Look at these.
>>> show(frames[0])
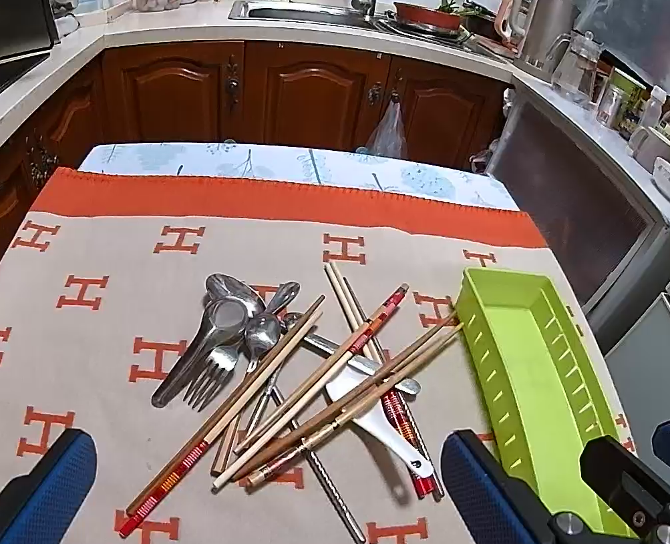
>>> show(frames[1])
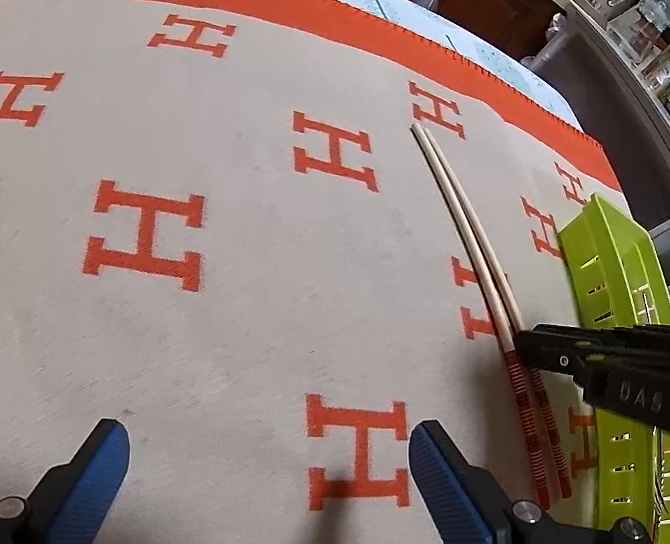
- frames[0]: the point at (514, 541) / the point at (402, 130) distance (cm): 112.6
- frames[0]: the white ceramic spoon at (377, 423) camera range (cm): 29.6
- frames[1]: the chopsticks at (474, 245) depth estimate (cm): 22.9
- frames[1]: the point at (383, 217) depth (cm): 20.9
